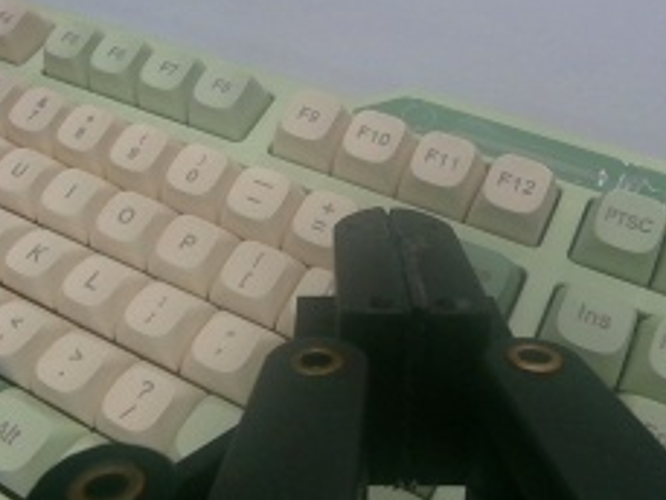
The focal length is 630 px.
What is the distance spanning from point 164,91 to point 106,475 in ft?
0.47

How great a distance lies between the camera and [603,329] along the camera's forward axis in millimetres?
130

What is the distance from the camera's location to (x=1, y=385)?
0.14m

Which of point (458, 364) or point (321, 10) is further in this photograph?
point (321, 10)

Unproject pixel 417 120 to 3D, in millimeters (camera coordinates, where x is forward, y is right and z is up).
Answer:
(176, 23, 36)

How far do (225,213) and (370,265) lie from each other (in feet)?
0.24

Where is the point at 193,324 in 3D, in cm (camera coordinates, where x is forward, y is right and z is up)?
(14.3, -3.1, -1.7)

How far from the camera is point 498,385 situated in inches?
2.76

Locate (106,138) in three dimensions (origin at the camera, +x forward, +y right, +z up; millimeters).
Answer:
(175, -62, 31)

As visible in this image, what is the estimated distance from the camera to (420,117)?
0.579ft

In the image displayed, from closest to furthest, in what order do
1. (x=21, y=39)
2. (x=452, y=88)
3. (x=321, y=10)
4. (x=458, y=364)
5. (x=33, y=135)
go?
(x=458, y=364)
(x=33, y=135)
(x=21, y=39)
(x=452, y=88)
(x=321, y=10)

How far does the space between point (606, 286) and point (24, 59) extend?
7.39 inches

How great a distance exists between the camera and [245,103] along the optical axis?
0.18 m

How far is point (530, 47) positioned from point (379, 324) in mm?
197

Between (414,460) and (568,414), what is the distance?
0.03 m

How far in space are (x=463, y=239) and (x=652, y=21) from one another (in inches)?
6.28

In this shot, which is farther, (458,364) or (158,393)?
(158,393)

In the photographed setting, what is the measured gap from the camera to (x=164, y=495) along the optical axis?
0.184 feet

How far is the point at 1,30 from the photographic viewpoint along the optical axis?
8.04 inches

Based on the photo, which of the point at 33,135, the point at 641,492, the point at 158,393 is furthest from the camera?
the point at 33,135

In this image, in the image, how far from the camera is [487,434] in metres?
0.08

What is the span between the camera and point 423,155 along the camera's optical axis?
0.517ft

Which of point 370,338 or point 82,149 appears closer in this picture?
point 370,338
